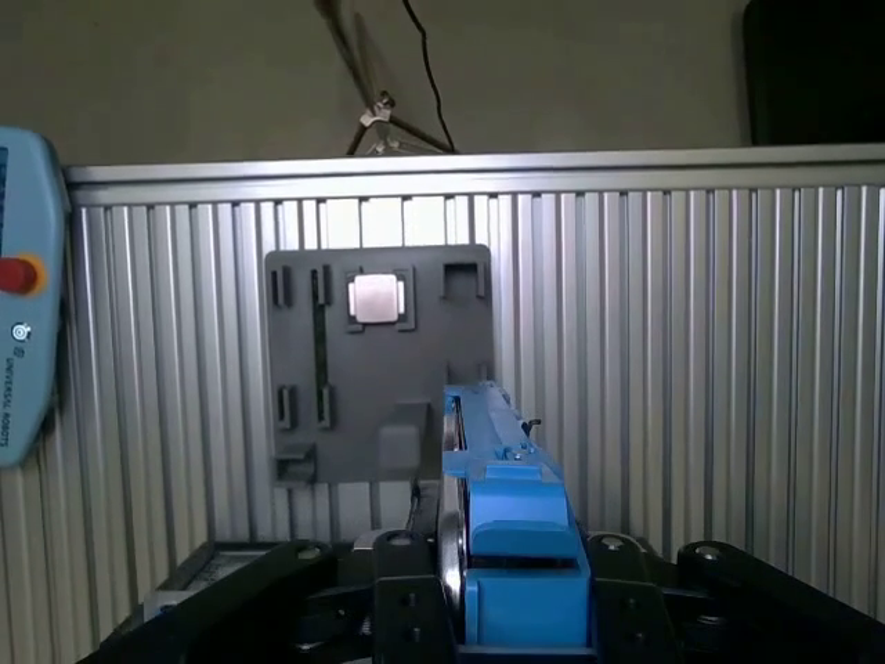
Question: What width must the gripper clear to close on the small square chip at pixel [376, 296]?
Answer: 5.1 cm

